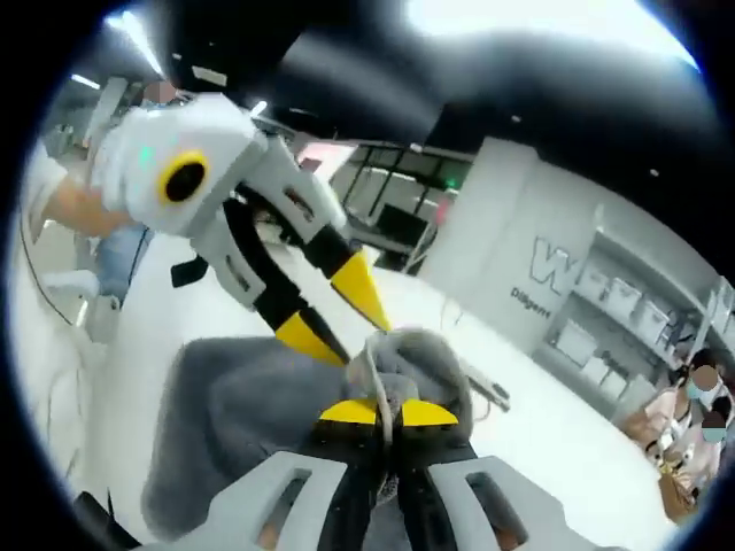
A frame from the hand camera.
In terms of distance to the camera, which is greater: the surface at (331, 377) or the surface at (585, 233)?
The surface at (585, 233) is farther.
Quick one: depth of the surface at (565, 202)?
I'd say 1.99 m.
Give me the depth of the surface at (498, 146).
That's 2.36 m.
